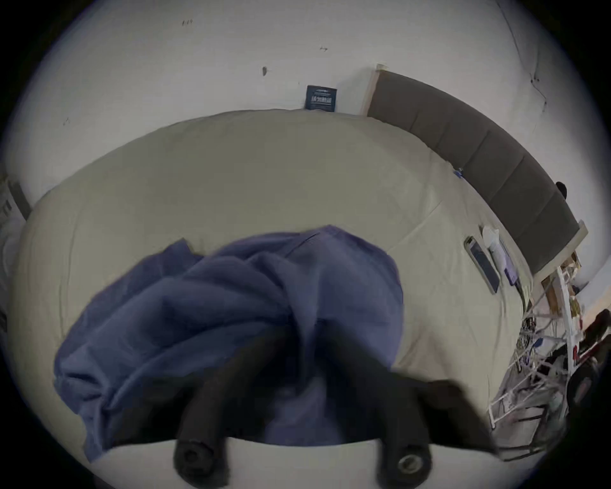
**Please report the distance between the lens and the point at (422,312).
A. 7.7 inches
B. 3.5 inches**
A. 7.7 inches

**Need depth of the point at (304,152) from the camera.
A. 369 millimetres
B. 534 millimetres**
A. 369 millimetres

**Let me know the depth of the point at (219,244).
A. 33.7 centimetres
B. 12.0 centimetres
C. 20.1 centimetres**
C. 20.1 centimetres

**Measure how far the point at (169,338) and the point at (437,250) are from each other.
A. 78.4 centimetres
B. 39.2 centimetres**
B. 39.2 centimetres

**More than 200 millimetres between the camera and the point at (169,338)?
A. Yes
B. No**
B. No

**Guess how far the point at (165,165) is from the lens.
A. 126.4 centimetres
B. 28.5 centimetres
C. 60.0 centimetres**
B. 28.5 centimetres

